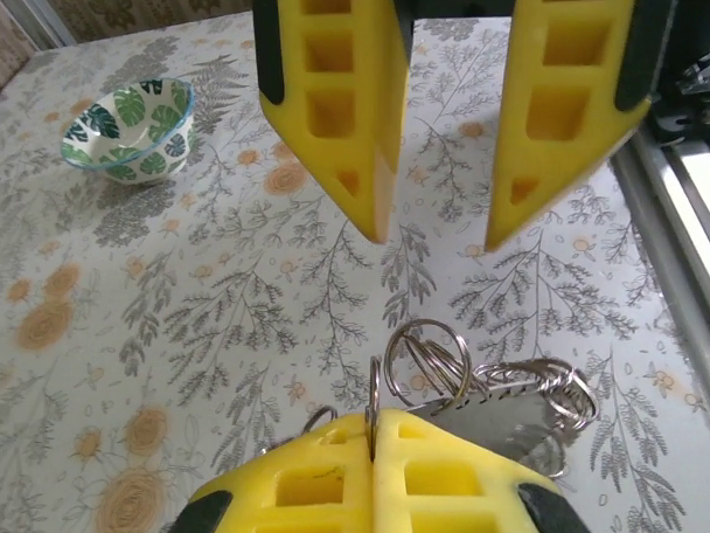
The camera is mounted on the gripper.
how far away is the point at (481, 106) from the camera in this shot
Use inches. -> approximately 15.5in
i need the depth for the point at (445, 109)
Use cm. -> approximately 40.3cm
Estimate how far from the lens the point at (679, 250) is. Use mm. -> approximately 275mm
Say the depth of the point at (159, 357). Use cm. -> approximately 31.1cm
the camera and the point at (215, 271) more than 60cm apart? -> no
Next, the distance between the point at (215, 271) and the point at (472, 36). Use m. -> approximately 0.350m
